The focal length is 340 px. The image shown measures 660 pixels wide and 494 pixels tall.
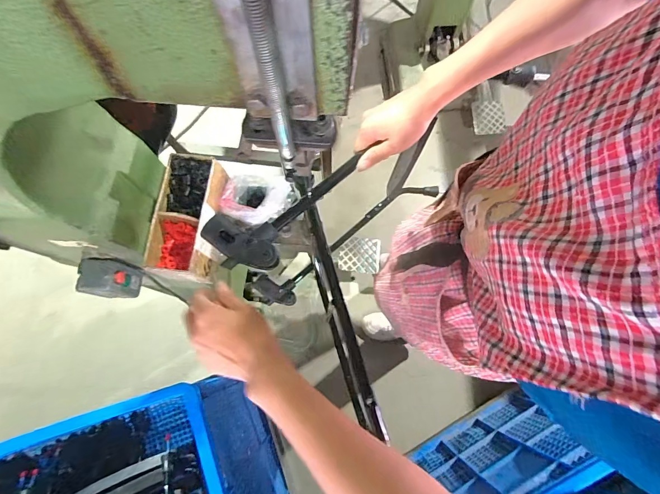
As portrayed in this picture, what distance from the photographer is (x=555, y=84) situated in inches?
9.32

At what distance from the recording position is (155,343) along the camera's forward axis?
1361mm

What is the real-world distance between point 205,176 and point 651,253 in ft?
1.810

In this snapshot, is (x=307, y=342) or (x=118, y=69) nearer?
(x=118, y=69)

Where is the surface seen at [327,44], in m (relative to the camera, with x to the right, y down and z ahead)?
(-0.001, -0.100, 0.166)

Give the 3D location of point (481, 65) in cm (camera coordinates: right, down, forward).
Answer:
(16.6, -19.8, 36.9)

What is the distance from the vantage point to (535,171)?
23.7 cm

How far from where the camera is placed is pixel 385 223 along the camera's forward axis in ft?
4.689

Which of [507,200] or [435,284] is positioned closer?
[507,200]

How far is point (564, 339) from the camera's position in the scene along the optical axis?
0.191 m

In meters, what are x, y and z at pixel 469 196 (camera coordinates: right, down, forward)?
(0.120, -0.044, 0.291)

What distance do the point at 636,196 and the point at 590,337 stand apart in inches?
2.90

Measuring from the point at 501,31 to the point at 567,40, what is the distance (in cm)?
6.7

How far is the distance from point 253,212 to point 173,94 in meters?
0.361

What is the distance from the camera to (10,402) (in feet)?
3.868

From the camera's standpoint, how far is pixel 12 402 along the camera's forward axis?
1.180 metres

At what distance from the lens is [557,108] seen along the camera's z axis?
22.6cm

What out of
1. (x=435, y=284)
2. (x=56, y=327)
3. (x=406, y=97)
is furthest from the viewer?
(x=56, y=327)

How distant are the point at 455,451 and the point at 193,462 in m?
0.755

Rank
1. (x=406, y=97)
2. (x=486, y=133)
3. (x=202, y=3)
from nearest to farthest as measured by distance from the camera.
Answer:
(x=202, y=3), (x=406, y=97), (x=486, y=133)

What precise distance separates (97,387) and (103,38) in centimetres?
144.9

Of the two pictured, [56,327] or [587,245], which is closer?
[587,245]

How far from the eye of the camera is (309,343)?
1.279 metres
